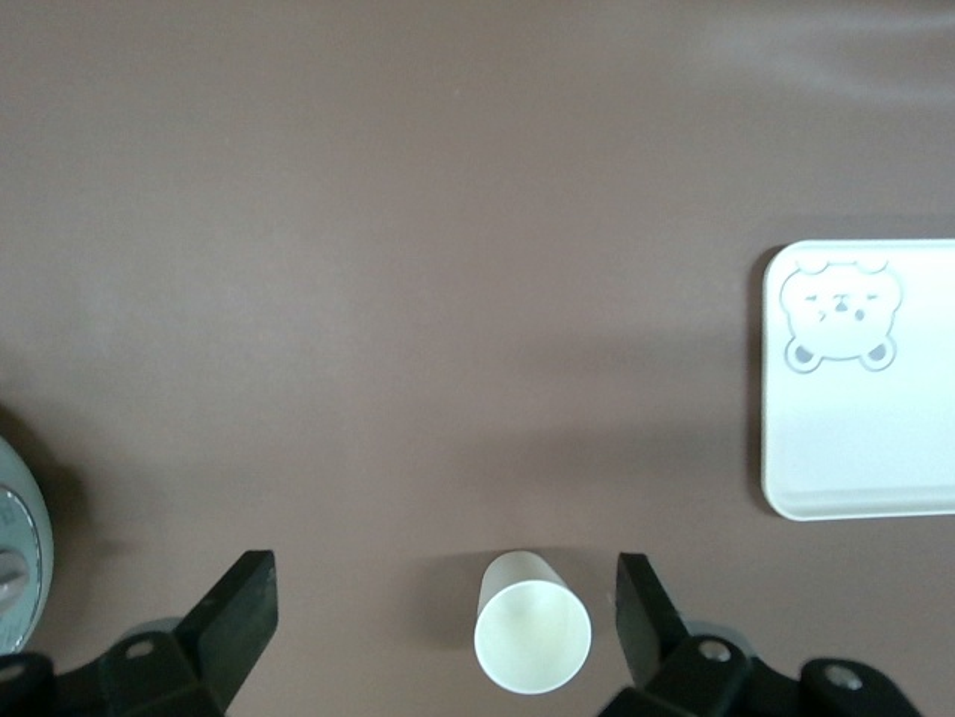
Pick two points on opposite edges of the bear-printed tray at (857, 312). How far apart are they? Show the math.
Real size ≈ 22.4 cm
Edges: (858, 241), (858, 517)
Size in the image = 517 - 241 = 276 px
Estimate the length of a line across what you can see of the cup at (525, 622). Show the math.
Real size ≈ 7.9 cm
Edges: (476, 622), (590, 622)
Size in the image = 590 - 476 = 114 px
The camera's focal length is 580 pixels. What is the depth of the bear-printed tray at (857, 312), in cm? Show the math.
Distance = focal length · real size / size in the image = 580 · 22.4 / 276 = 47.1 cm
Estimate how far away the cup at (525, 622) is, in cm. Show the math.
Distance = focal length · real size / size in the image = 580 · 7.9 / 114 = 40.2 cm
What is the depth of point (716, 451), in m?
0.465
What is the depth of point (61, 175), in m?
0.425
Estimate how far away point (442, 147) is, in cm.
44.0
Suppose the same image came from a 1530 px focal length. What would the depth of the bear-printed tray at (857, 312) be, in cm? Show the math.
Distance = focal length · real size / size in the image = 1530 · 22.4 / 276 = 124.2 cm
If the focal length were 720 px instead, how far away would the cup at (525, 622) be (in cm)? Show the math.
Distance = focal length · real size / size in the image = 720 · 7.9 / 114 = 49.9 cm
